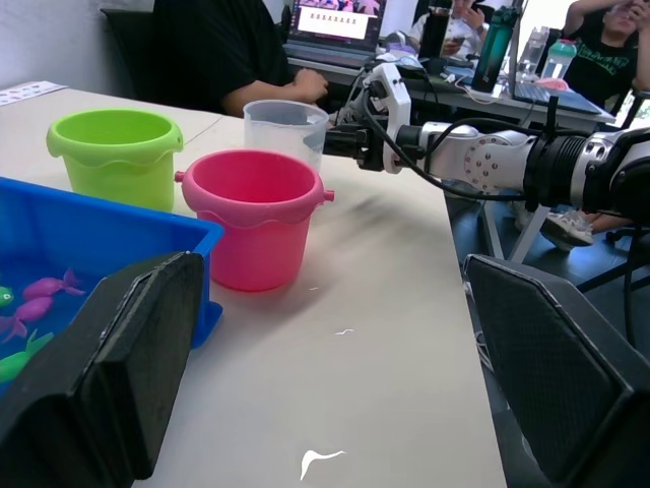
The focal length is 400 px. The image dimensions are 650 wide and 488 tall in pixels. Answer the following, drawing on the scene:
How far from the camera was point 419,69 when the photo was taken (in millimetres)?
1124

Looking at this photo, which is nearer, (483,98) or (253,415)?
(253,415)

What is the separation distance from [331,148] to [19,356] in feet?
1.10

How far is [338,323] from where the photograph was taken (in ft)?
0.99

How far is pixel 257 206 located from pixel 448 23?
1.24 metres

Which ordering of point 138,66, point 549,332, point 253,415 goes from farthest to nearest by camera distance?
point 138,66
point 253,415
point 549,332

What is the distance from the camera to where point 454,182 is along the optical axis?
0.43 m

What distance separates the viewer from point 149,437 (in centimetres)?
6.7

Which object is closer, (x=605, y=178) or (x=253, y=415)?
(x=253, y=415)

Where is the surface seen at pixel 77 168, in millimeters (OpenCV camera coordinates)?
(-206, -62, 330)

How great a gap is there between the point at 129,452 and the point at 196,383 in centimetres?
18.7

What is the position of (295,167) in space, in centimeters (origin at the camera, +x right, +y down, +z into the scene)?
(-2.5, -6.4, 33.7)

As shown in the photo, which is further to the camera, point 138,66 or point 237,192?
point 138,66

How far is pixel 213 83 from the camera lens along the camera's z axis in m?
0.92

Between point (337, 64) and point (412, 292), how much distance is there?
98.5cm

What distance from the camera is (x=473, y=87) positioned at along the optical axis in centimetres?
113.2

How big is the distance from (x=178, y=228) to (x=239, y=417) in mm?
122

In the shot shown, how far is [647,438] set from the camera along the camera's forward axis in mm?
55

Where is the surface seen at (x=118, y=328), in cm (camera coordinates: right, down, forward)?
(-3.1, 1.3, 6.0)

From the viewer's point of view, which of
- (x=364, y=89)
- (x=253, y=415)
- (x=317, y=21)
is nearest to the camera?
(x=253, y=415)

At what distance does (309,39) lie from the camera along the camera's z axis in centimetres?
136.0

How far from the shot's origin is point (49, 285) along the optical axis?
0.27 m

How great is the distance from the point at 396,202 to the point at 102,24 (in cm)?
80.4
